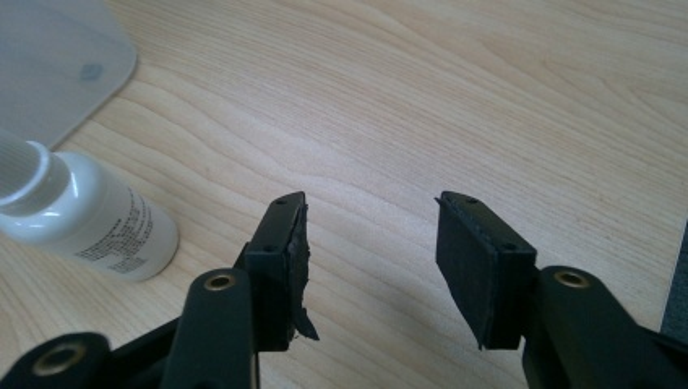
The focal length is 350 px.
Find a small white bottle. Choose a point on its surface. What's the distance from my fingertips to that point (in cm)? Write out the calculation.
Where the fingertips would meet: pixel (371, 221), depth ≈ 11.2 cm
Small white bottle: pixel (75, 214), depth ≈ 10.1 cm
Forward = object depth − fingertip depth = 10.1 − 11.2 = -1.1 cm
Right of the fingertips ≈ -8.6 cm
Down from the fingertips ≈ -0.3 cm
Straight-line distance = √(forward² + right² + down²) = √((-1.1)² + (-8.6)² + (-0.3)²) = 8.7 cm
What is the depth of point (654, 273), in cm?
12.5
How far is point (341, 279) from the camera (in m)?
0.14
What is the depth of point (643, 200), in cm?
13.7
